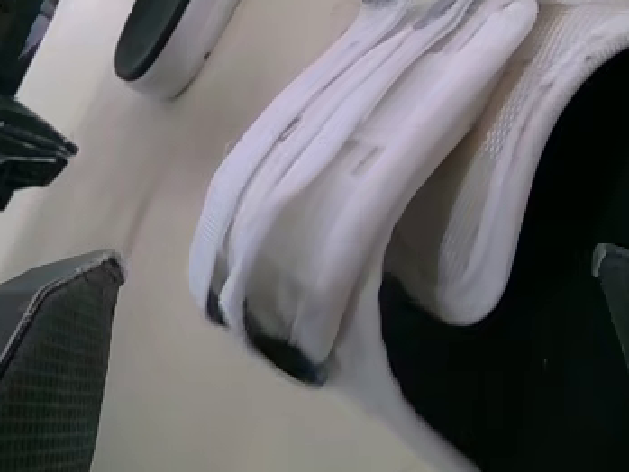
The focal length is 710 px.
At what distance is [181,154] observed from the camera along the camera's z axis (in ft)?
1.162

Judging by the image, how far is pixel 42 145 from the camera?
0.780 ft

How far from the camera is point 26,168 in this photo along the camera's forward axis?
242 mm

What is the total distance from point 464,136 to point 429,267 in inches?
0.82

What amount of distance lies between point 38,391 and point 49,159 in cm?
17.7

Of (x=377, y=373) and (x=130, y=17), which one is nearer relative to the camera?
(x=377, y=373)

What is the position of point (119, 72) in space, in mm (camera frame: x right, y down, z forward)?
(-110, -92, 394)

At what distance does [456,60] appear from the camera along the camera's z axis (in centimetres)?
11.7

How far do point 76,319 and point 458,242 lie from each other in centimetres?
5.5

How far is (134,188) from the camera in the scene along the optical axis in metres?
0.385

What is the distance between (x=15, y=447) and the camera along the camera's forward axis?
0.068m

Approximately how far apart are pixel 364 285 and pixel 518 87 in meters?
0.042

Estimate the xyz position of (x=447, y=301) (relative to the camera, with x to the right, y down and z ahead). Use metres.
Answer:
(0.020, 0.010, 0.106)

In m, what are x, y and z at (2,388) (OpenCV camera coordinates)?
(-0.029, 0.014, 0.066)

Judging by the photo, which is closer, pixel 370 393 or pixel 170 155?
pixel 370 393

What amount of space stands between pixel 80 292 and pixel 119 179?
332 mm

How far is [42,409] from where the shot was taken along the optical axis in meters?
0.074

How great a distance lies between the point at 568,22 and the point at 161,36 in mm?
286

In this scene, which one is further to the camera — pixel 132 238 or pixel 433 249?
pixel 132 238

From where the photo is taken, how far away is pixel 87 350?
8.8 centimetres

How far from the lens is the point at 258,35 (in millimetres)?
337
